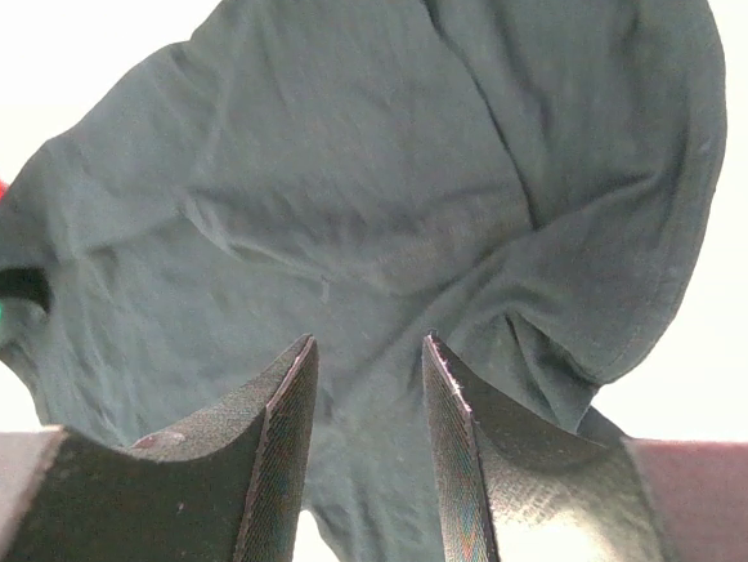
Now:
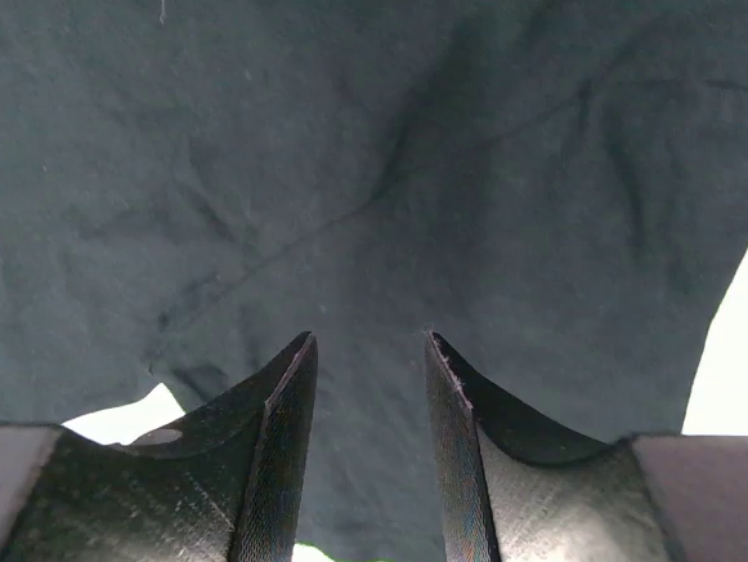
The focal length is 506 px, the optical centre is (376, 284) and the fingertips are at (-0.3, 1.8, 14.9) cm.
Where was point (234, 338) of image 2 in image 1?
[349, 485]
